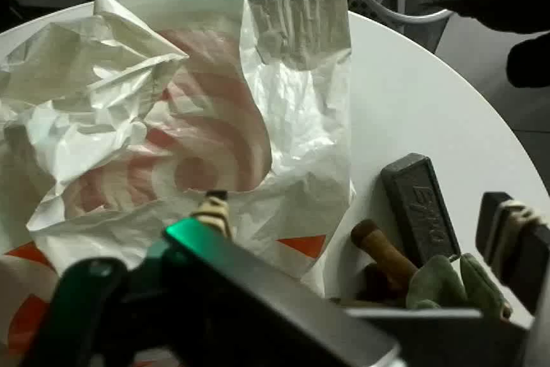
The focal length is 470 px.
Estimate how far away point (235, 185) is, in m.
0.48
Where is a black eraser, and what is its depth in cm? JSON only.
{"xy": [417, 210], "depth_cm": 50.7}
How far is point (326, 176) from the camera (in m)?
0.31
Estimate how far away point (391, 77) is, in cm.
51.6
